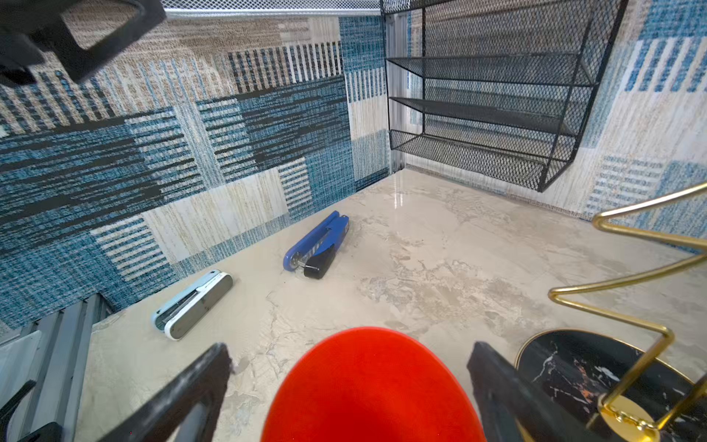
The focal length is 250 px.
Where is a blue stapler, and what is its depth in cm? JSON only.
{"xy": [313, 252], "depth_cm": 40.8}
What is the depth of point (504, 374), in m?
0.076
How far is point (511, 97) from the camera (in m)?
0.477
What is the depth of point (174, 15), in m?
0.328
